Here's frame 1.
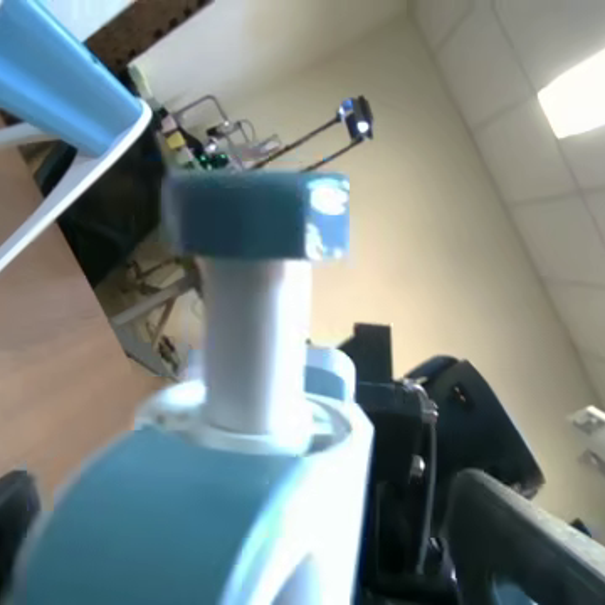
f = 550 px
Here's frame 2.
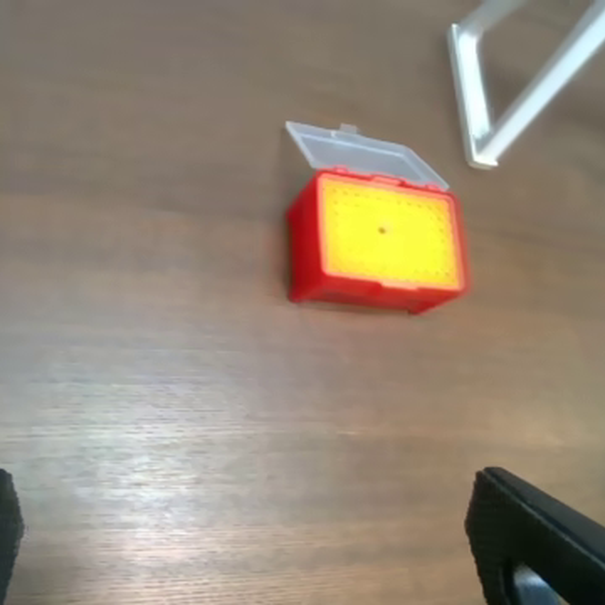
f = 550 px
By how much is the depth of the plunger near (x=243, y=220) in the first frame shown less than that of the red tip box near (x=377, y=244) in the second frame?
13.3 inches
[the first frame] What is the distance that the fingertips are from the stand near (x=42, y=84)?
15.5 inches
